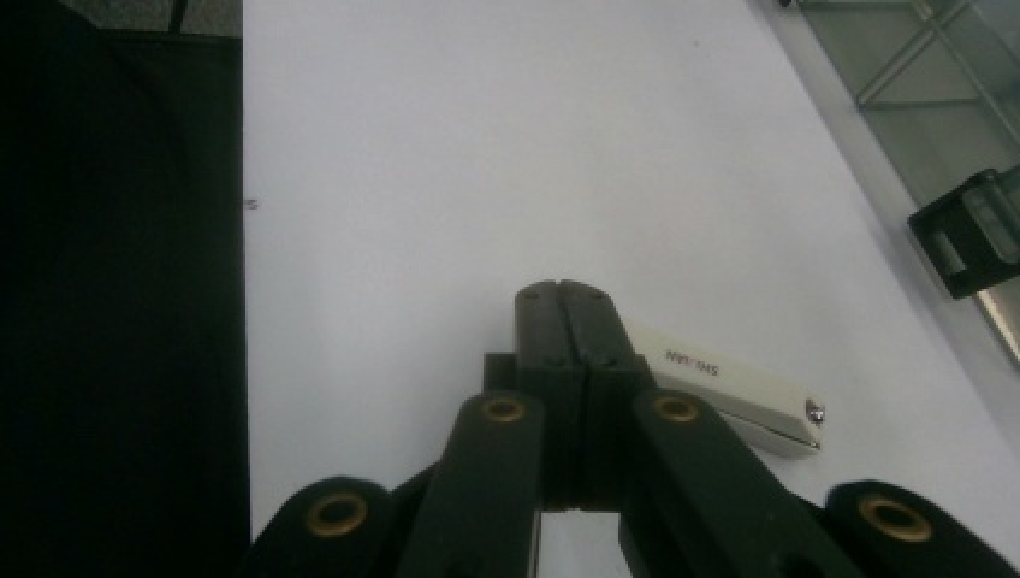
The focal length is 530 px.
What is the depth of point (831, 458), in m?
0.123
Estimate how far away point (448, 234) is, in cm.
13.2
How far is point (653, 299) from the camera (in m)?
0.133
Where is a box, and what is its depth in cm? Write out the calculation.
Location: (970, 227)
Edge pixels: (960, 187), (1006, 280)
Size in pixels = √((1006 - 960)² + (280 - 187)²) = 104 px
Actual size ≈ 2.6 cm
Distance from the camera = focal length × actual size / size in pixels = 530 × 2.6 / 104 = 13.2 cm
